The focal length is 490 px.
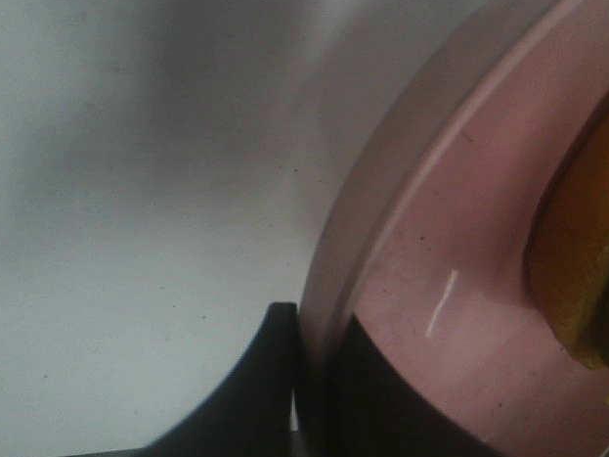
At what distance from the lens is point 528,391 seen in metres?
0.16

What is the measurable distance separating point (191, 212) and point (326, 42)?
0.277ft

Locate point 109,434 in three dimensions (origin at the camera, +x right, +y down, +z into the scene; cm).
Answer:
(-8.3, 8.8, 21.5)

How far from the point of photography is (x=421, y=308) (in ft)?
0.41

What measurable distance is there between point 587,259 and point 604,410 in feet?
0.24

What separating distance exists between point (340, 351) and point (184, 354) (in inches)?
5.57

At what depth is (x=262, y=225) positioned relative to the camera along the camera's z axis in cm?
20.8

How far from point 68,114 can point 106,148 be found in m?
0.02

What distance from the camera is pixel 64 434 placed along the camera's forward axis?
0.20 m

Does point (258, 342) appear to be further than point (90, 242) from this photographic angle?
No

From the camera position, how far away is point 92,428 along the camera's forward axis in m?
0.21

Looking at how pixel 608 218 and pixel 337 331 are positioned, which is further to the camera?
pixel 608 218

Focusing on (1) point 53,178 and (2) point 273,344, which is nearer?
(2) point 273,344

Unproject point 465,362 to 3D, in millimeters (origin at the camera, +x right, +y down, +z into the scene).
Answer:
(47, 39, 143)

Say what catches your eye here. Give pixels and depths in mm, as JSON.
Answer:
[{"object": "pink dish", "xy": [453, 288], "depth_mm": 129}]

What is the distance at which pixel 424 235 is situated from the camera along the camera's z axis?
114mm

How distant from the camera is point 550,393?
16.0 centimetres

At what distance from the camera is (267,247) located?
0.701ft
